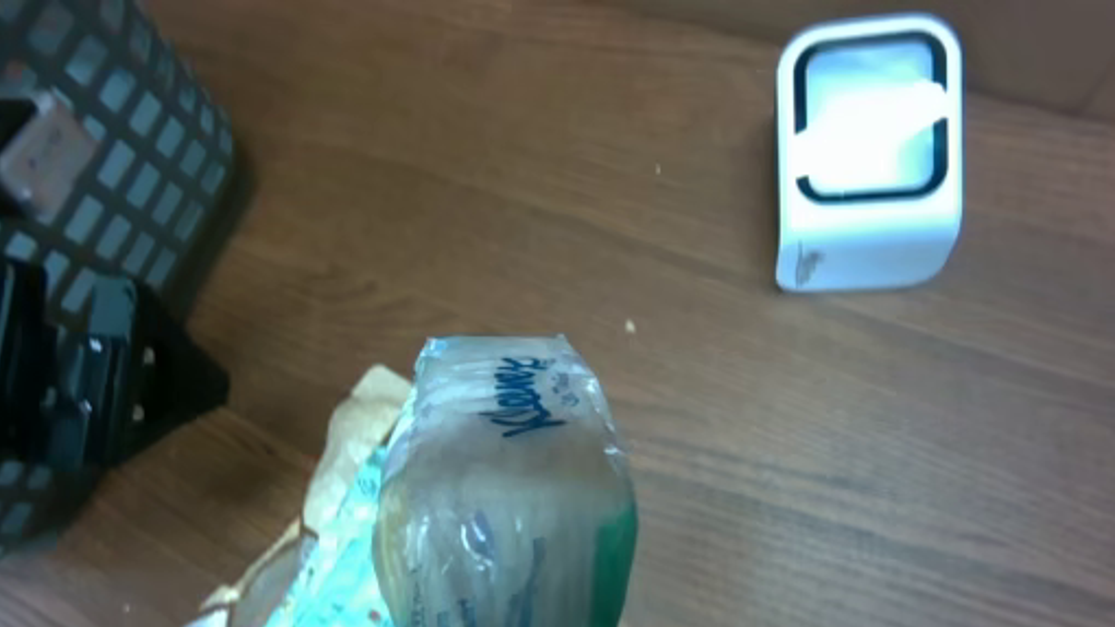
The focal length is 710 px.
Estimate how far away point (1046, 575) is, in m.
0.352
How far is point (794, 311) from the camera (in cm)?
41.7
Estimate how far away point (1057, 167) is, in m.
0.406
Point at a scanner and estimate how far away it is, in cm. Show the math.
Position in the image: (869, 151)
Opposite edges: (777, 152), (963, 152)
Size in pixels = 963 - 777 = 186 px
True size ≈ 8.9 cm
Depth = focal length · true size / size in pixels = 710 · 8.9 / 186 = 34.0 cm
